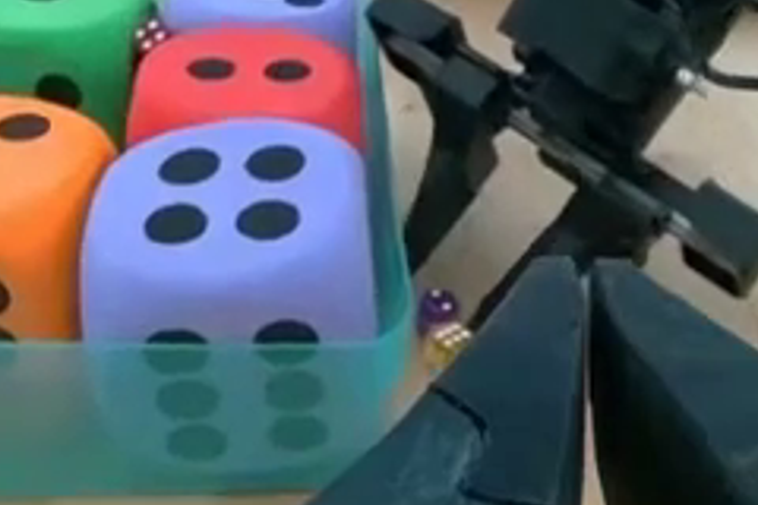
1. If you widened the canvas to add room next to the green die at 33,20 on the side away from the purple die at 222,247, which edge would you extend, left or right? Format: JSON
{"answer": "left"}
2. From the camera's angle, does the green die at 33,20 head right if it's pushed away from the purple die at 222,247? Format: JSON
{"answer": "no"}
